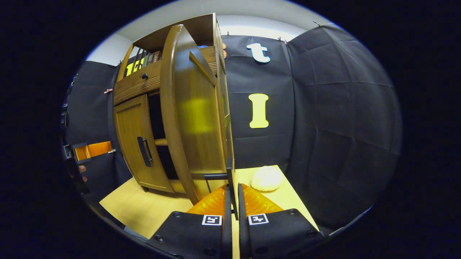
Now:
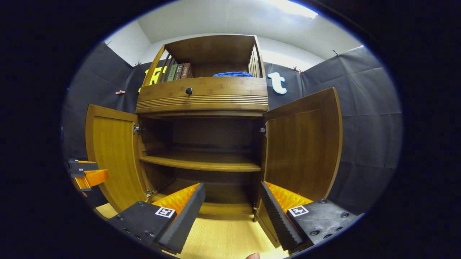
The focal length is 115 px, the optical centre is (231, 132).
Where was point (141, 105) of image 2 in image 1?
[115, 98]
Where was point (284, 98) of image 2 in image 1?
[267, 66]
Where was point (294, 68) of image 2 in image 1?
[279, 39]
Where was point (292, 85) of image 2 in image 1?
[277, 54]
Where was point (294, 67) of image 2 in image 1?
[278, 38]
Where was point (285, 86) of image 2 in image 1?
[268, 55]
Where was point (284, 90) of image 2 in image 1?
[267, 58]
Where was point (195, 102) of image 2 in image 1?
[151, 84]
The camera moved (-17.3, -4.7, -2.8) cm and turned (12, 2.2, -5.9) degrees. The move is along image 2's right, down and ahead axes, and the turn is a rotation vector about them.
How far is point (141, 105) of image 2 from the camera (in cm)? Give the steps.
In image 1: (115, 98)
Lens distortion: too large to triangulate
Depth by eye ≈ 36.2 cm
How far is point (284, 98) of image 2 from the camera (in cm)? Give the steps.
In image 1: (267, 66)
Lens distortion: too large to triangulate
Depth by eye ≈ 102.6 cm
